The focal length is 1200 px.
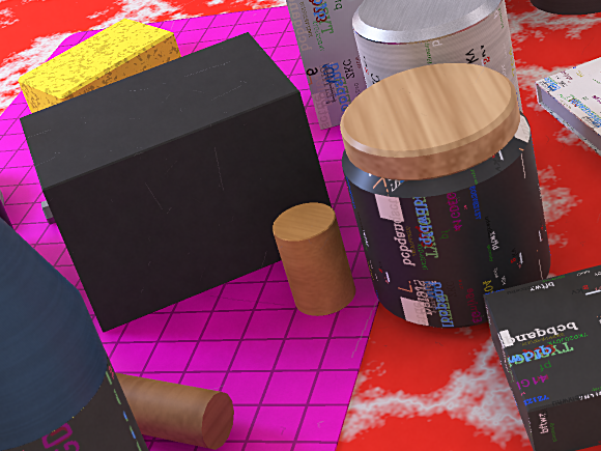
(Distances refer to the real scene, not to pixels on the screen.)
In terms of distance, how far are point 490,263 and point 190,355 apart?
0.154 m

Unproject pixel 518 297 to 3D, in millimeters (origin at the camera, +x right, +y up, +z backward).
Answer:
(93, -30, -515)

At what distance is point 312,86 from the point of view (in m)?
0.712

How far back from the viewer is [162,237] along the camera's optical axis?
0.596m

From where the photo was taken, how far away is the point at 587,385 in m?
0.462

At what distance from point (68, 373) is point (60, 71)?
473 mm

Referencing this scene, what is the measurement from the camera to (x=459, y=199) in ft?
1.647

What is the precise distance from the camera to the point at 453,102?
520 millimetres

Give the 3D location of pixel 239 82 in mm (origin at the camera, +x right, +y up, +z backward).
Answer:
(-31, 72, -605)

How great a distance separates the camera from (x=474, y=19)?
1.828ft

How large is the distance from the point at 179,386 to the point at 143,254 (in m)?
0.096

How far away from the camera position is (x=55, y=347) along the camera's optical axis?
367 mm

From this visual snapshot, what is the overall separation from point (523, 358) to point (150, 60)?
0.417 m

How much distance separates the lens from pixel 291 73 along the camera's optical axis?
0.804m
